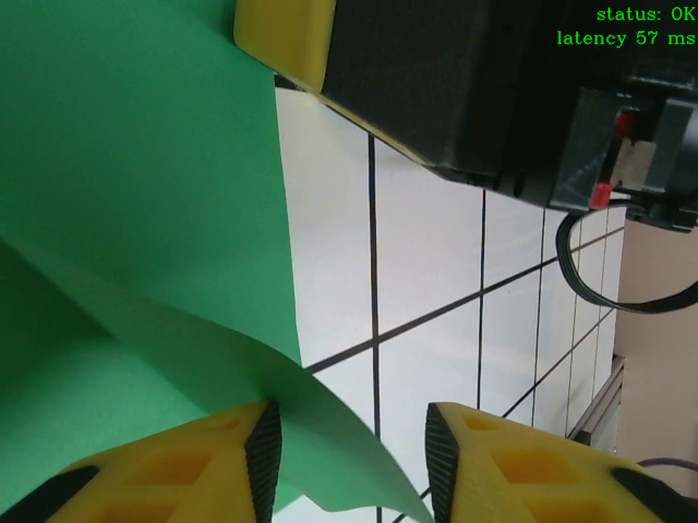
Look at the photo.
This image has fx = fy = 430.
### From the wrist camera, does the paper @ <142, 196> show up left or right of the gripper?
Left, I think.

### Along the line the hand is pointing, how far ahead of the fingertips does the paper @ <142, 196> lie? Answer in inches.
Roughly 1.4 inches.

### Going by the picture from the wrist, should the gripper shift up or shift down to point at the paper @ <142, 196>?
Up, toward the paper @ <142, 196>.

